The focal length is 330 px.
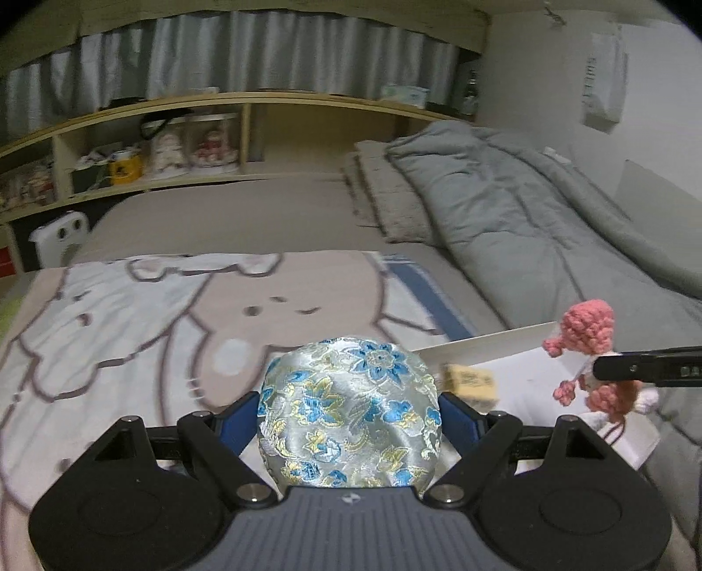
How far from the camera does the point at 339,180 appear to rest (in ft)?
3.427

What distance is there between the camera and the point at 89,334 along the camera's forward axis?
0.361 metres

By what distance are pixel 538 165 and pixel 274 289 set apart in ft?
2.540

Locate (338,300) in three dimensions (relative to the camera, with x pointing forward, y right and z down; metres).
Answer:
(0.513, -0.017, -0.032)

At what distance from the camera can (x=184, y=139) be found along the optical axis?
89.6 cm

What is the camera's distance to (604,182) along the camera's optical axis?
0.745 meters

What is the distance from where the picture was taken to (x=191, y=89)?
0.926m

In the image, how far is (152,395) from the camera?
0.317 m

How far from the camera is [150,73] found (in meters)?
0.801

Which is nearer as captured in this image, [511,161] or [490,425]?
[490,425]

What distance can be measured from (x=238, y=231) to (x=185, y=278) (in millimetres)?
236

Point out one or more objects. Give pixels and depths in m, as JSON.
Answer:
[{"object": "grey duvet", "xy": [526, 211], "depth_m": 0.653}, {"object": "bed", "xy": [263, 219], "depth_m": 0.767}]

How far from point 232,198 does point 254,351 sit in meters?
0.627

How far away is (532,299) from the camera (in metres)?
0.516

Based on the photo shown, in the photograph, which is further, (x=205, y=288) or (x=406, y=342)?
(x=205, y=288)

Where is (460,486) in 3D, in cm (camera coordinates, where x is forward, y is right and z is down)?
(6.2, 2.4, 3.6)

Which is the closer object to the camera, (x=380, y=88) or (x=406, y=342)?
(x=406, y=342)

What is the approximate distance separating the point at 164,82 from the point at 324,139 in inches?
28.16
